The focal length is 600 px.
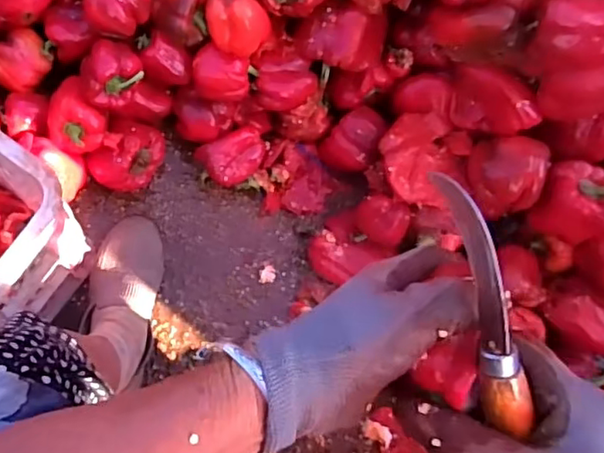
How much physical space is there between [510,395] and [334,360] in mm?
81

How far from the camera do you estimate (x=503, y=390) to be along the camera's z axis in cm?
31.0

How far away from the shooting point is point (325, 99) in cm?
84.5

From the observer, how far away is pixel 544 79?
73.4 centimetres

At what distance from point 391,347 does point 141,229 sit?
1.609 ft

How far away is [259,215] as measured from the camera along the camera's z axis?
0.84 metres

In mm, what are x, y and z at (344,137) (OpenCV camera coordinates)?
(47, -119, 822)

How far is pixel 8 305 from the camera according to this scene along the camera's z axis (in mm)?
564

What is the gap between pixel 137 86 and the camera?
74.9 cm

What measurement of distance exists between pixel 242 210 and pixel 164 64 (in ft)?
0.74

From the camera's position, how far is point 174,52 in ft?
2.42

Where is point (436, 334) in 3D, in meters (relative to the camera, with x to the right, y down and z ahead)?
(0.060, 0.051, 0.310)

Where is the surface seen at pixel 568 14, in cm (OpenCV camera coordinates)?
(25.5, -21.4, 66.2)

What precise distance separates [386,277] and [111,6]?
0.52m

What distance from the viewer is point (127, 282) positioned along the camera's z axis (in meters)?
0.71

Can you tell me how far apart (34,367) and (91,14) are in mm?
503

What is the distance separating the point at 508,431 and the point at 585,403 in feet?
0.12

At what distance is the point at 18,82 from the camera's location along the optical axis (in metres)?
0.74
